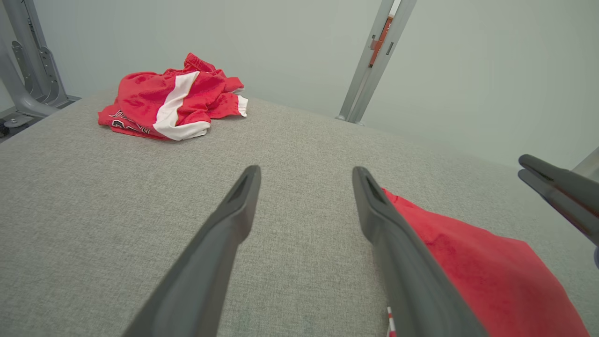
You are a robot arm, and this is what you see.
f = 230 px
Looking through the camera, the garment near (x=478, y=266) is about 8in away.
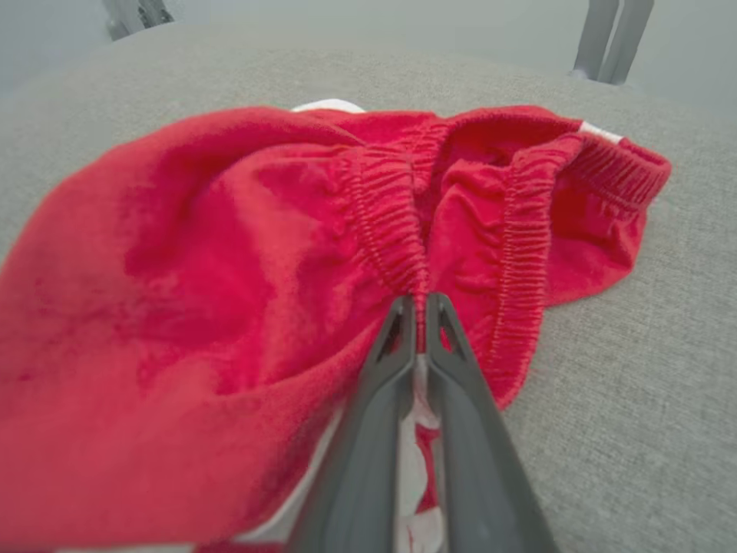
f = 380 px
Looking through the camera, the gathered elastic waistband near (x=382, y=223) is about 5in away.
